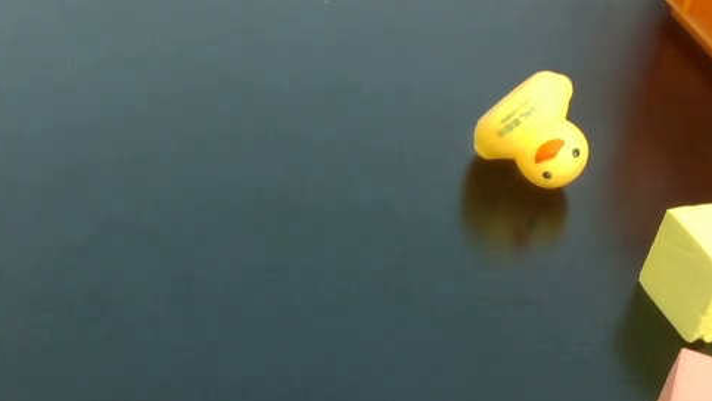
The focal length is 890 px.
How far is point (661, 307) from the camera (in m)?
0.341
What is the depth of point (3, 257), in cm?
33.2
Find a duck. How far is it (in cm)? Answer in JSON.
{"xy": [526, 128], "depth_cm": 37.8}
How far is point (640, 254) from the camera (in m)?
0.371
